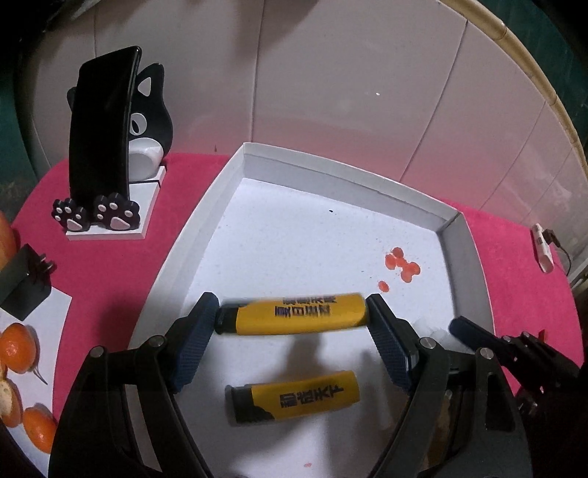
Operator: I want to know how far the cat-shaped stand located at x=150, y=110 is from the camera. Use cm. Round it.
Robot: Around 15 centimeters.
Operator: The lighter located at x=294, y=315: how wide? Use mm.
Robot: Around 18 millimeters.
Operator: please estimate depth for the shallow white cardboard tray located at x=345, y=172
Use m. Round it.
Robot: Around 0.20 meters.
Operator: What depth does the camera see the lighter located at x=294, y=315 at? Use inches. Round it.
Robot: Around 4 inches.
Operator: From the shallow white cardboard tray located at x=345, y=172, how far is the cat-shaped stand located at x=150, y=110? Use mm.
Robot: Around 197 millimeters.
